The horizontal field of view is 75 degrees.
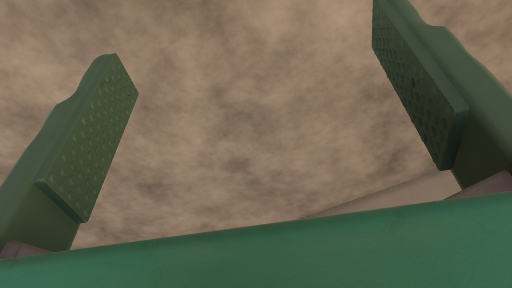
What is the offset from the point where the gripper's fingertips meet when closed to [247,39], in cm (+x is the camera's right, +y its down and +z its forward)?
(-2.4, -31.5, 99.2)

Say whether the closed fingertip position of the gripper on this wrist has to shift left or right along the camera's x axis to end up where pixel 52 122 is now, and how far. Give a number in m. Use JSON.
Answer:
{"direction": "left", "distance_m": 0.062}

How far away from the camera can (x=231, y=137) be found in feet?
4.745

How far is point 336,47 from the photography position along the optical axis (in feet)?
3.802

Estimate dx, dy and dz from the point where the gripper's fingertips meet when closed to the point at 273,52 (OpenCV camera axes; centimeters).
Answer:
(6.6, -28.0, 102.7)

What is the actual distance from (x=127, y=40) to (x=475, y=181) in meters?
1.210

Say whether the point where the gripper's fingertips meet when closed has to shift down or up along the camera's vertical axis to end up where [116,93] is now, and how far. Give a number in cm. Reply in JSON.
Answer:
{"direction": "down", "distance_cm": 1.9}

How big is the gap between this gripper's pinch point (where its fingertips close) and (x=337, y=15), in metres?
1.047

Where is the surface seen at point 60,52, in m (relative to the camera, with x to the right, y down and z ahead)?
(-0.675, -0.316, 1.154)

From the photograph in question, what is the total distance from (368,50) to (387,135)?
444 millimetres

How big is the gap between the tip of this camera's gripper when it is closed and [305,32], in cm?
104.7

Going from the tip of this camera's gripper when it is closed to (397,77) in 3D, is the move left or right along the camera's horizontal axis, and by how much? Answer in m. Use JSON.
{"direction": "right", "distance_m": 0.052}

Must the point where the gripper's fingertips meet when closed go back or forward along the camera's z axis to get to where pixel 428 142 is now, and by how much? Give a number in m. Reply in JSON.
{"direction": "back", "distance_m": 0.047}

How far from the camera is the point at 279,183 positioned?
5.479 ft

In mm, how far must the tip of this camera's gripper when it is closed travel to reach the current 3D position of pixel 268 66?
1093

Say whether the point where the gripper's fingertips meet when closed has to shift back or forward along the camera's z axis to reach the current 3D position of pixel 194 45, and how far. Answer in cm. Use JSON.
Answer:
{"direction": "forward", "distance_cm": 100.4}

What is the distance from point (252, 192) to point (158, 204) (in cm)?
50.8

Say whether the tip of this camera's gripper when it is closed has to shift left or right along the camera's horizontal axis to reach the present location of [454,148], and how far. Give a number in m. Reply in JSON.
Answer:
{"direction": "right", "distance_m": 0.055}

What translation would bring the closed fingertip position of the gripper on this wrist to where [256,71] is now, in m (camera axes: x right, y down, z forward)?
(0.007, -0.225, 1.079)

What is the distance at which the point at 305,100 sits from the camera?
1315 mm
